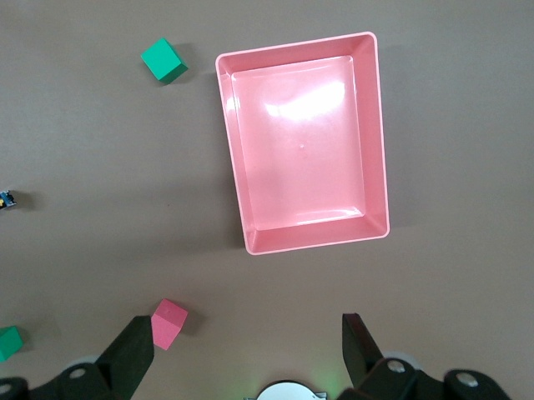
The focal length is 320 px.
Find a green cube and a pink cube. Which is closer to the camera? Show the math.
Green cube: pixel (162, 58), depth: about 52.7 cm
Pink cube: pixel (169, 317), depth: about 63.9 cm
Depths: 52.7 < 63.9
Closer to the camera: green cube
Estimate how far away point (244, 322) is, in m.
0.688
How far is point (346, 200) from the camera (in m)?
0.625
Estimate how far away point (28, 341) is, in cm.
70.5
